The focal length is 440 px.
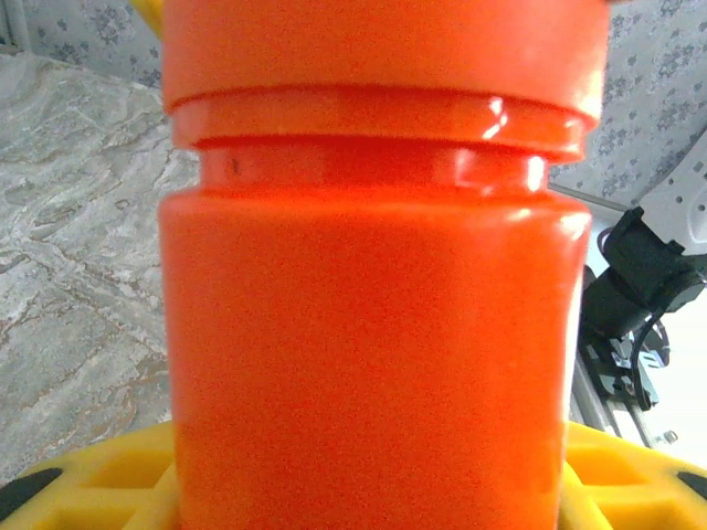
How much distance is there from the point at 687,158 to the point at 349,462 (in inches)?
16.95

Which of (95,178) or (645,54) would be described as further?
(645,54)

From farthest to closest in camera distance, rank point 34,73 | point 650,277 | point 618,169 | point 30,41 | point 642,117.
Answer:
point 618,169
point 642,117
point 30,41
point 34,73
point 650,277

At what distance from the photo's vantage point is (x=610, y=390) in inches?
16.57

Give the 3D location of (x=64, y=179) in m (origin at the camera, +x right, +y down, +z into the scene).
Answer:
(-0.274, -0.080, 0.399)

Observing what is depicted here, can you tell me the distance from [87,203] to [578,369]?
1.641ft

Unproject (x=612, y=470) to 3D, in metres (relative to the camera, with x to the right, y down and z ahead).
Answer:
(0.040, 0.033, 0.068)

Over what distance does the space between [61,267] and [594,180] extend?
761mm

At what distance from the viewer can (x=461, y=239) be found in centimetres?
4.6

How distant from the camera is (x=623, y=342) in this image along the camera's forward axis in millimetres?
467

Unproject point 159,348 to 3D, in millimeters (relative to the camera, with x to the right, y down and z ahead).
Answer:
(-145, 60, 314)

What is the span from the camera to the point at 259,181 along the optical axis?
5.1 cm

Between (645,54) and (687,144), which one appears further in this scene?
(687,144)

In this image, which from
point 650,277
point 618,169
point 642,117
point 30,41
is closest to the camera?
point 650,277

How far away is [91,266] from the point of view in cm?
34.4

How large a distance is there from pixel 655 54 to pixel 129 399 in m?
0.746

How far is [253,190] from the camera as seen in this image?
5.0 centimetres

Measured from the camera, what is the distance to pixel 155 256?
37.0 cm

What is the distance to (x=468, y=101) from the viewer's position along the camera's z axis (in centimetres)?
4.7

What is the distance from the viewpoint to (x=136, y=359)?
304 millimetres

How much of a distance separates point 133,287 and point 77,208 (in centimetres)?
10.4

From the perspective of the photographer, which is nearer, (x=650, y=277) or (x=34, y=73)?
(x=650, y=277)

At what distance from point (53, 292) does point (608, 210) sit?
787 millimetres
